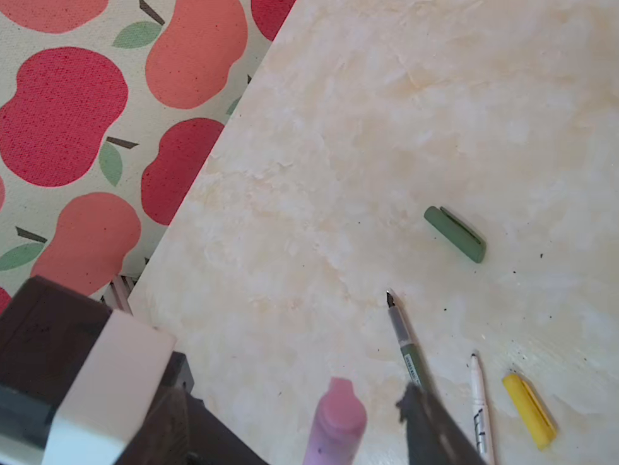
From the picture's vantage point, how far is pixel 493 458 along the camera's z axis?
1.028 feet

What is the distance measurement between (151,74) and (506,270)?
0.505m

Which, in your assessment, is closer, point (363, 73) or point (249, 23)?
point (363, 73)

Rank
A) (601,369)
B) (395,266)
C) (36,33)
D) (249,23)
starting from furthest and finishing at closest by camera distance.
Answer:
(249,23) > (36,33) > (395,266) > (601,369)

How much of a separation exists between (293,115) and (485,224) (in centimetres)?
27.3

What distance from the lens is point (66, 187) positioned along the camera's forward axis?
1.915ft

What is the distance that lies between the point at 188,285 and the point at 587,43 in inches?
19.68

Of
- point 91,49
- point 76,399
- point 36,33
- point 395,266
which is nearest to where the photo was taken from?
point 76,399

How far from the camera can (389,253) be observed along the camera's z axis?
397 millimetres

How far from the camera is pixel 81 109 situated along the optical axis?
54.1 centimetres

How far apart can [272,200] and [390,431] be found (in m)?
0.259

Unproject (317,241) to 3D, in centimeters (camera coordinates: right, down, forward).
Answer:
(0.8, 0.6, 45.3)

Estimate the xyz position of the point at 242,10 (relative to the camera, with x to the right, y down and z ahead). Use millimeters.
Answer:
(-103, -319, 606)

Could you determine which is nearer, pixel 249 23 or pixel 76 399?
pixel 76 399

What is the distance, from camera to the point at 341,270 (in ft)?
1.400

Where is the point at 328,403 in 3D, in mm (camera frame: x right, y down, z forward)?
(5, 39, 113)

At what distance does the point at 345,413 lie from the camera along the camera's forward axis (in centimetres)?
11.1

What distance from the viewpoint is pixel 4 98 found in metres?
0.484

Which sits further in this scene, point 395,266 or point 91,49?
point 91,49

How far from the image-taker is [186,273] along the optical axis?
23.03 inches

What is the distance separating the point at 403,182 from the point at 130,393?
330 millimetres

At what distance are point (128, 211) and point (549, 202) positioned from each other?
575 mm

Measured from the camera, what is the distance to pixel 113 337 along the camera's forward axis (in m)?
0.120
